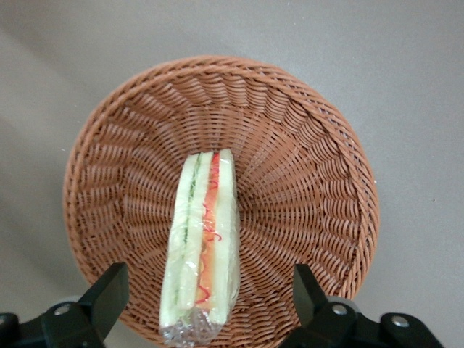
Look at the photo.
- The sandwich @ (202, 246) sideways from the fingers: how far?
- left 1.2 centimetres
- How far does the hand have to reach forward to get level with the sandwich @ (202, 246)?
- 5.3 centimetres
